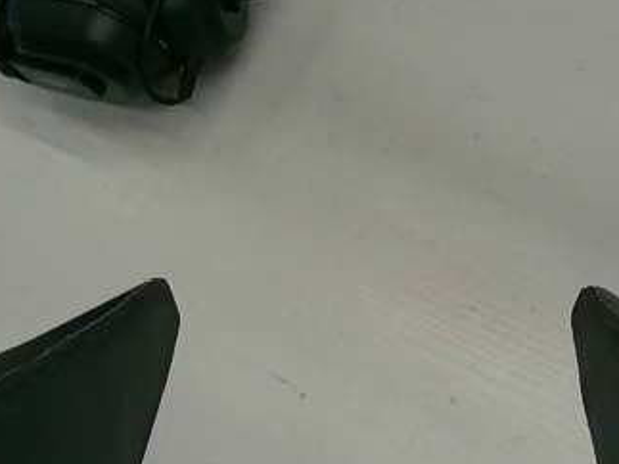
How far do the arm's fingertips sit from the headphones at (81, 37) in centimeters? It measures 26.4 centimetres.
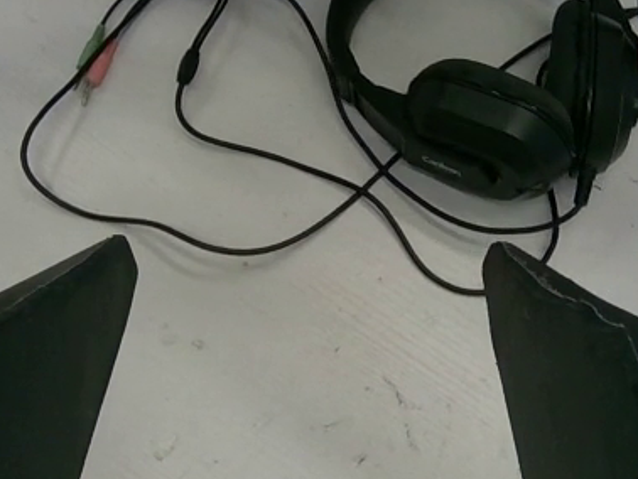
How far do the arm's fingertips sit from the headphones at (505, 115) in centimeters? It measures 18.1 centimetres.
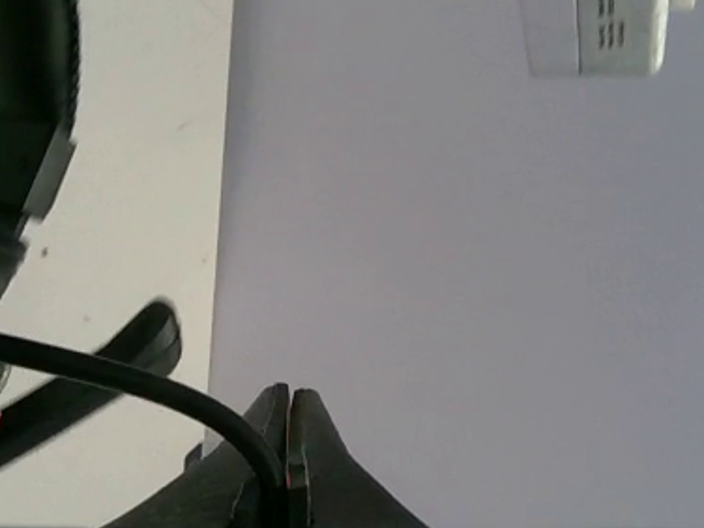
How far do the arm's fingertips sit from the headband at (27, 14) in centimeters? It measures 11.9 centimetres.
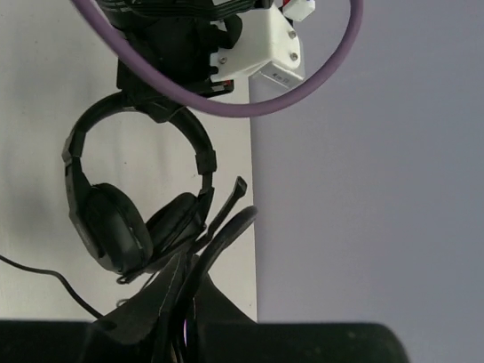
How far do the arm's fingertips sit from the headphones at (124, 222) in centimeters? It measures 16.6 centimetres.
